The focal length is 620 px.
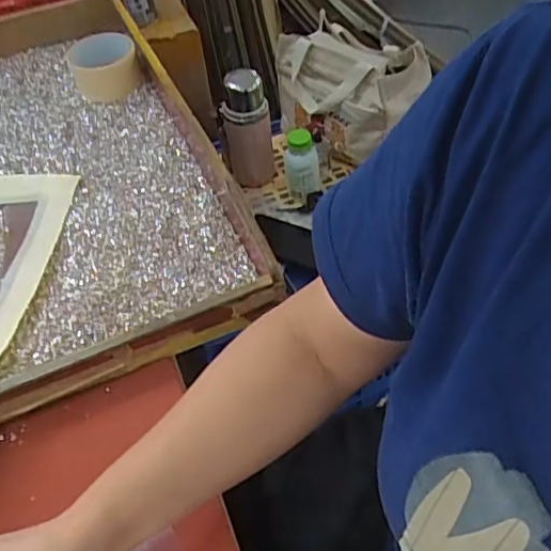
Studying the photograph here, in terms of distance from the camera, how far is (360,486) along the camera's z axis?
573mm

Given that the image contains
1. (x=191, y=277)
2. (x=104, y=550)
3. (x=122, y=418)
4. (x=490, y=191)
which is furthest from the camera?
(x=191, y=277)

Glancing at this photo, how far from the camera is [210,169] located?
2.262ft

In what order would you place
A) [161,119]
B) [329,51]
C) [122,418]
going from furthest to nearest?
[329,51] → [161,119] → [122,418]

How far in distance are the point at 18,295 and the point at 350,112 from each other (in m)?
0.609

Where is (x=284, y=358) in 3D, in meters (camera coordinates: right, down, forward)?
(0.006, 0.057, 0.432)

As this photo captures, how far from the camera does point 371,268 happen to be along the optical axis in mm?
348

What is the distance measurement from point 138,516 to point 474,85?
0.327 m

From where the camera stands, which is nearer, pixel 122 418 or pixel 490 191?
pixel 490 191

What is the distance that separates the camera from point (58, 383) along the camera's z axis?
1.770 feet

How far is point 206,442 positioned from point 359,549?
21.3 centimetres

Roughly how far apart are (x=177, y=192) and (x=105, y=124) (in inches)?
7.17

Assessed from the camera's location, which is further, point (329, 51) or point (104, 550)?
point (329, 51)

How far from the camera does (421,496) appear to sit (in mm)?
307

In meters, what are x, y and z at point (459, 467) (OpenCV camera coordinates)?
(0.083, 0.087, 0.280)

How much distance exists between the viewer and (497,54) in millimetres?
262

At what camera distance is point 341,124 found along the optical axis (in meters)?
1.046

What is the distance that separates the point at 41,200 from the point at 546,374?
60.1cm

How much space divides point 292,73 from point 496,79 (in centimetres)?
86.3

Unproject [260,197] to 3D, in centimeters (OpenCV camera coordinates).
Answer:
(-2.8, -14.3, 112.5)

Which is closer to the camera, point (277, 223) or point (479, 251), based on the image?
point (479, 251)

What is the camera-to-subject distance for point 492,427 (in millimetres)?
269

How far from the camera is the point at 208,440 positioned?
0.420 metres
